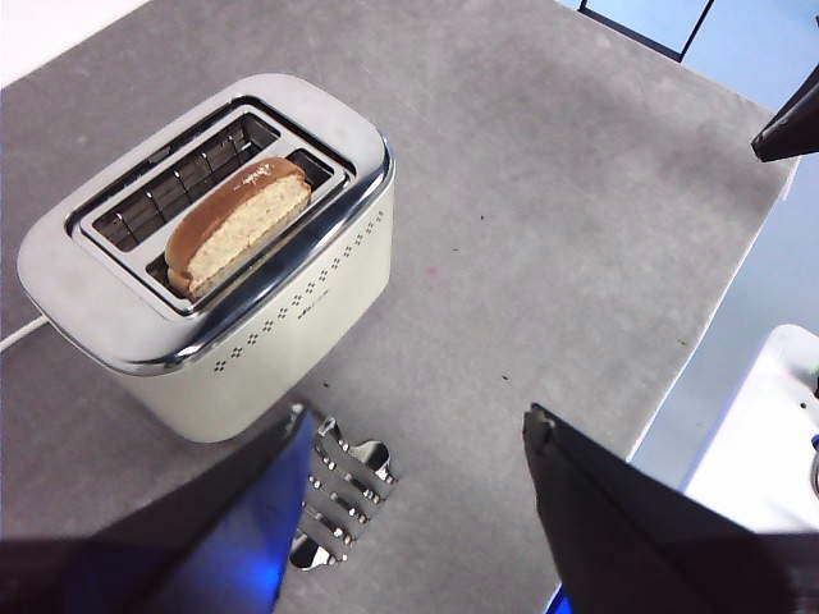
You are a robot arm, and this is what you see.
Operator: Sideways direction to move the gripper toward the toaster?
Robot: left
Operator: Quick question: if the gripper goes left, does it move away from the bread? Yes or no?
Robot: no
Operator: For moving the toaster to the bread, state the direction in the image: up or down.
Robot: up
